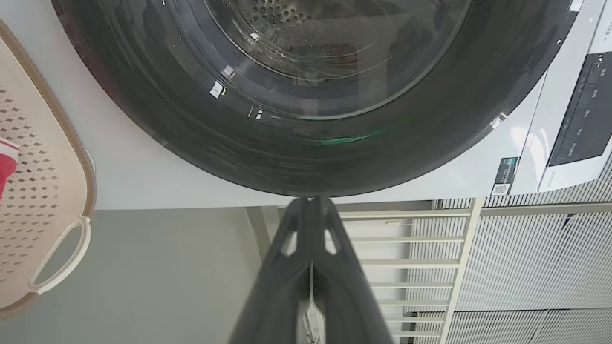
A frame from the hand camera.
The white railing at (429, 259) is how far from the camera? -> ~1921 mm
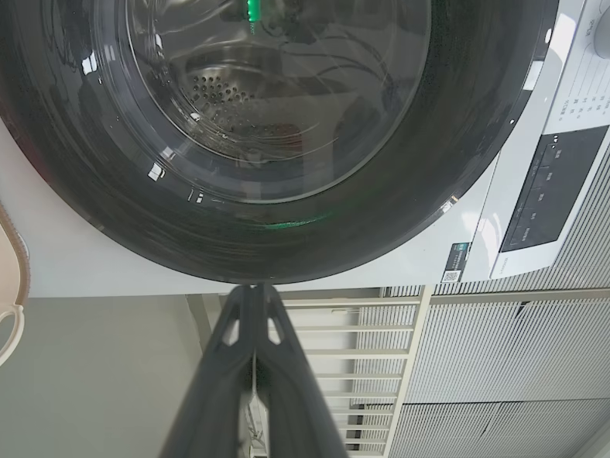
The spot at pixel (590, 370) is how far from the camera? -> ~2190 mm
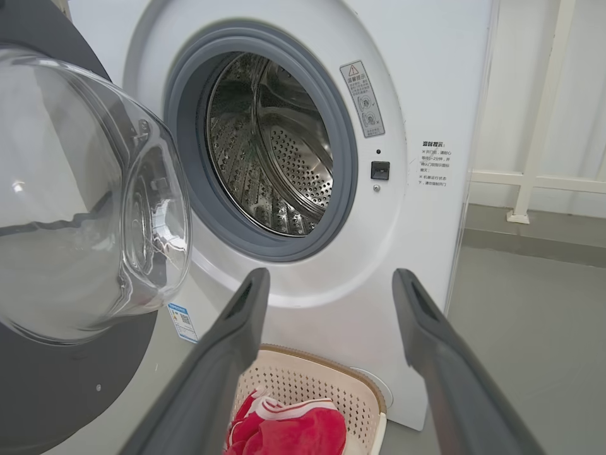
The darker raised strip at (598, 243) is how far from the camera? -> ~920 mm
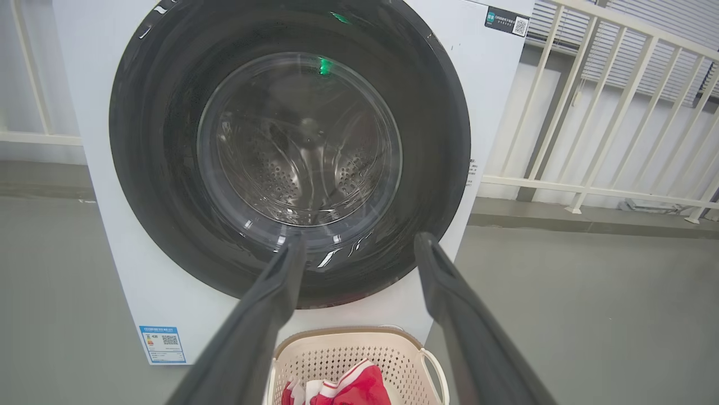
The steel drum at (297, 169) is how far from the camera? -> ~466 mm
